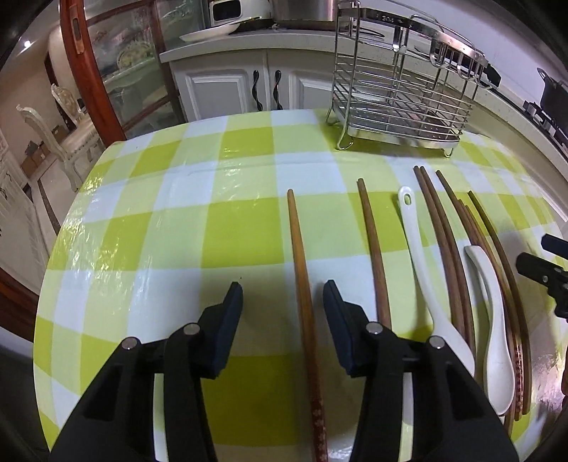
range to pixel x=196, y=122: 26 centimetres
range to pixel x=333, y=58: 35 centimetres
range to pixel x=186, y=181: 19 centimetres
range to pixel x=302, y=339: 11 centimetres
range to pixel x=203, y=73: 51 centimetres
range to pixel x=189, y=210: 17 centimetres
